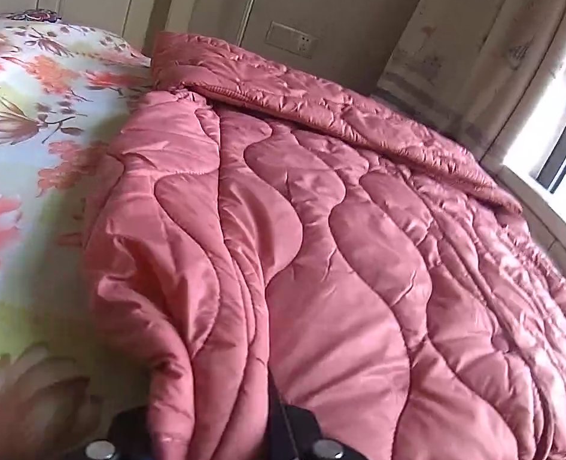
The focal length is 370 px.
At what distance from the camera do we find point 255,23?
1.091 metres

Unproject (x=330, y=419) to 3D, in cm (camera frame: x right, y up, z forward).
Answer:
(1.8, -6.1, 10.9)

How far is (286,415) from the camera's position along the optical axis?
0.090 metres

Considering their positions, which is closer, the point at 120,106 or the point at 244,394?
the point at 244,394

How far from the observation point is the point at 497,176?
29.05 inches

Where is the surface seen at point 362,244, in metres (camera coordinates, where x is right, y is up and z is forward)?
(0.045, -0.008, 0.207)

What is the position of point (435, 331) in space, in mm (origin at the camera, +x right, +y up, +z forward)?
(78, -47, 170)

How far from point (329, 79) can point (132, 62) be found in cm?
92.3

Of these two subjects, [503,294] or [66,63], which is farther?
[66,63]

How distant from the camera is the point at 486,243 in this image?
0.317 m

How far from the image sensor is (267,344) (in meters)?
0.114

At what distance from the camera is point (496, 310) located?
0.216 meters

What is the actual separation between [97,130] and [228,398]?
0.806ft

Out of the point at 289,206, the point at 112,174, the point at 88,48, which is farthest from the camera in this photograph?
the point at 88,48

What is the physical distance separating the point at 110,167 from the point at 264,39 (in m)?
1.140

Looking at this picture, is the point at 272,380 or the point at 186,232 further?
the point at 186,232

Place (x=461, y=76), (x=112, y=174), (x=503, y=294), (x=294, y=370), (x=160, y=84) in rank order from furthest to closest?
(x=461, y=76), (x=160, y=84), (x=503, y=294), (x=112, y=174), (x=294, y=370)

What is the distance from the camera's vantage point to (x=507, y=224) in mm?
405

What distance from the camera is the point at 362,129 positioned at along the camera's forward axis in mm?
360

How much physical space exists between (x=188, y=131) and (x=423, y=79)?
957mm

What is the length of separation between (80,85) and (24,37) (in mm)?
123

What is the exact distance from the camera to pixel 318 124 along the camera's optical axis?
1.119 feet

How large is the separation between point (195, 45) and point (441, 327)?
1.193 ft
